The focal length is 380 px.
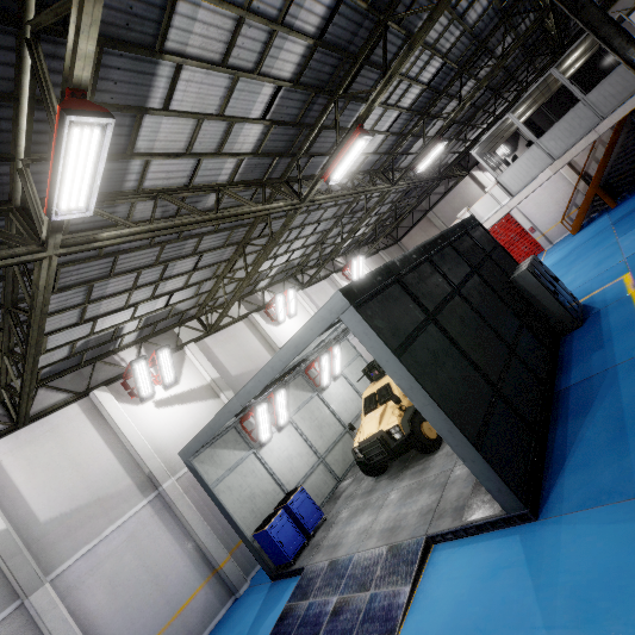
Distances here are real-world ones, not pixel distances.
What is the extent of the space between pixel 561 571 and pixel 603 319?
26.4ft

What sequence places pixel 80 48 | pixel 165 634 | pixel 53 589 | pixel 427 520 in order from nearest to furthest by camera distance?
pixel 80 48 → pixel 427 520 → pixel 53 589 → pixel 165 634

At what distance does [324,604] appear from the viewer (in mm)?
7435

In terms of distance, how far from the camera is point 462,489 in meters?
7.49

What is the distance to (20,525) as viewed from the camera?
931 centimetres

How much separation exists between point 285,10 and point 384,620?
34.7 feet

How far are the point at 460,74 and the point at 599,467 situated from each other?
15.0m

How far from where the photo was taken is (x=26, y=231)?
6057mm

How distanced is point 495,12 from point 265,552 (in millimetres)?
18645

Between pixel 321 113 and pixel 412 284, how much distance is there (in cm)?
596

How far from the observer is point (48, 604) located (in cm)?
863

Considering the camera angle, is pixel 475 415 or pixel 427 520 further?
pixel 427 520

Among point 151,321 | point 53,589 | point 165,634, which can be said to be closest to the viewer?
point 53,589

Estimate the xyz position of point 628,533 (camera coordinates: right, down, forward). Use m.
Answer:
(3.60, 2.52, 4.60)

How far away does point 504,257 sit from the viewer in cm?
1343

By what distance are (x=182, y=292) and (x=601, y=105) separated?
59.3 feet

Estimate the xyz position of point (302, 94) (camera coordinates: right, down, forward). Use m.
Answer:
(-0.42, -5.45, 9.58)

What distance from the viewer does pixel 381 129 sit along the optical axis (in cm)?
1481

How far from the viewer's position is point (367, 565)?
7494mm

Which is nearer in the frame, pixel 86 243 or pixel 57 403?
pixel 86 243

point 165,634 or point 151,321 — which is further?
point 151,321

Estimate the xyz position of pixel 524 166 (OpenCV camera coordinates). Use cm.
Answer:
(932, -682, 1825)

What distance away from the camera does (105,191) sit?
746cm
